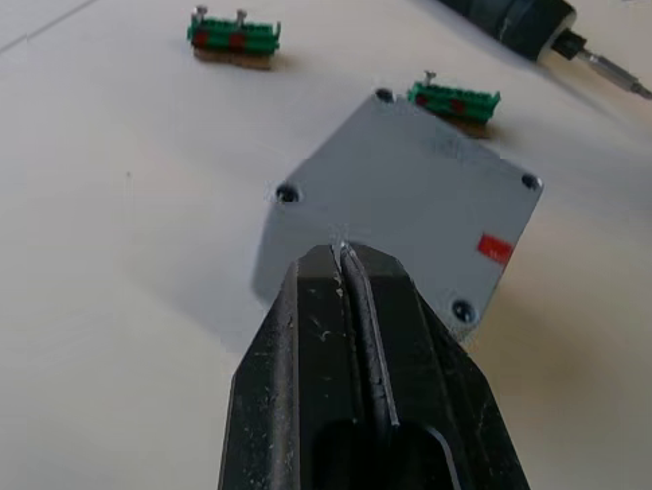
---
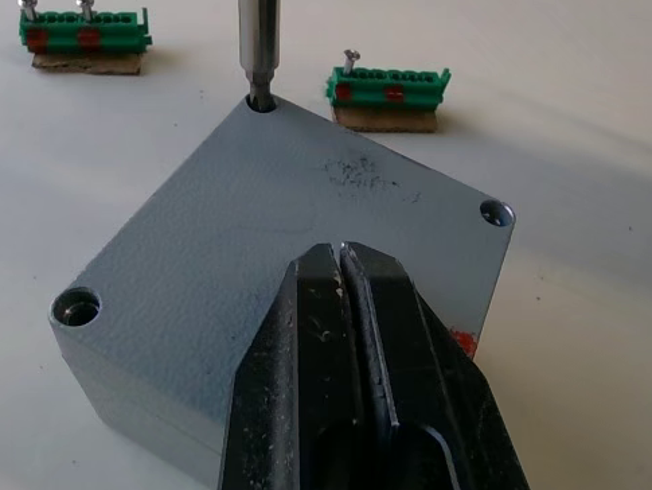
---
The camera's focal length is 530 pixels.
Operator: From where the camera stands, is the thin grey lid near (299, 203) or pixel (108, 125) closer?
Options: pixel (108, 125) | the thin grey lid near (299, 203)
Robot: the thin grey lid near (299, 203)
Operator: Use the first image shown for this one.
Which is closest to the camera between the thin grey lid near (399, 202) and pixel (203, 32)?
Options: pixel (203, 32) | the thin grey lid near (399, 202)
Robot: the thin grey lid near (399, 202)
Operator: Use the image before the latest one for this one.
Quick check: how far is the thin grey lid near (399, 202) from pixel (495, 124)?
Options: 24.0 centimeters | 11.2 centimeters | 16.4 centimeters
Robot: 16.4 centimeters
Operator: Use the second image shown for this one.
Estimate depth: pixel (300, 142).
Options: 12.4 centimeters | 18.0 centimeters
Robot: 12.4 centimeters
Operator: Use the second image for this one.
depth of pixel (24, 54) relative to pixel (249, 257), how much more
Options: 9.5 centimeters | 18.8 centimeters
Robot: 9.5 centimeters
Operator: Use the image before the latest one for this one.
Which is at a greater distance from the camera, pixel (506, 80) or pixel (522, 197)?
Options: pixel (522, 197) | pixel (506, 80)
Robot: pixel (506, 80)
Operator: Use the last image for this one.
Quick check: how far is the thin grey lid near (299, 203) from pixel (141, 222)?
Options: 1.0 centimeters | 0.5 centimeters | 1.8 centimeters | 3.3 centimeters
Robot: 3.3 centimeters
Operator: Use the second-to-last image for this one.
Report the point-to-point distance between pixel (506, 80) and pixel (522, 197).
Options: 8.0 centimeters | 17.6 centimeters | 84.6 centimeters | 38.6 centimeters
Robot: 17.6 centimeters
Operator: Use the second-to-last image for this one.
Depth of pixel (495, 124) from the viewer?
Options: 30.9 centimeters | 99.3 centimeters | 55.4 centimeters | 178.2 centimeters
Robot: 30.9 centimeters
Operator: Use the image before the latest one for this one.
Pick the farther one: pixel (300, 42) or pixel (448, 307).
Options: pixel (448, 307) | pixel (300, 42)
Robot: pixel (300, 42)
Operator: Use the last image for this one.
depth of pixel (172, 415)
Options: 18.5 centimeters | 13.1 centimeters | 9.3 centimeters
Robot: 9.3 centimeters
